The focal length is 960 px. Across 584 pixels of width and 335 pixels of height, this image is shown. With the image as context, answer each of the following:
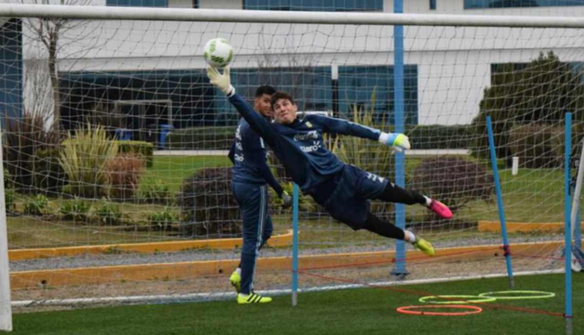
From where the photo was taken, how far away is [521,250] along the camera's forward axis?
13.3 metres

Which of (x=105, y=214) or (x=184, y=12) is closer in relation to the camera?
(x=184, y=12)

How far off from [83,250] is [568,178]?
7.47 metres

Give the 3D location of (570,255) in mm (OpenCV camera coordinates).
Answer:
(2160, 681, 7480)

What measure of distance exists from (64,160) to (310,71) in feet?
13.0

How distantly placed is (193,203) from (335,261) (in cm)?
231

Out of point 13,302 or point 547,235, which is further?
point 547,235

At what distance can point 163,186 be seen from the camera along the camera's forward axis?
13.7 meters

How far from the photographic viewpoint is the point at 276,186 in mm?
9984

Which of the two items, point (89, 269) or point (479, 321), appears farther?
point (89, 269)

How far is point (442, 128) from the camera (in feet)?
45.5

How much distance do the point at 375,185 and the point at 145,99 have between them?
15.2ft

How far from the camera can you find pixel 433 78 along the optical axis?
520 inches

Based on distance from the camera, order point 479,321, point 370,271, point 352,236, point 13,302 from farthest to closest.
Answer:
1. point 352,236
2. point 370,271
3. point 13,302
4. point 479,321

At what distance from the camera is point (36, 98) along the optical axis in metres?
13.2

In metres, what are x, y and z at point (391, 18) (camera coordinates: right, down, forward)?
(1.03, -1.54, 9.98)

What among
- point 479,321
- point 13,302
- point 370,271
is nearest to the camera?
point 479,321

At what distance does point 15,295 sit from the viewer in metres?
10.9

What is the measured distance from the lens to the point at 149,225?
43.3 ft

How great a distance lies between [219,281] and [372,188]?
12.9 feet

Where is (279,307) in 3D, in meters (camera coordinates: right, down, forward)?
(-0.12, 1.42, 9.83)

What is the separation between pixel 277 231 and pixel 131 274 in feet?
12.1

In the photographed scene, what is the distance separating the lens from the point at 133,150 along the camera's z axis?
15117 millimetres
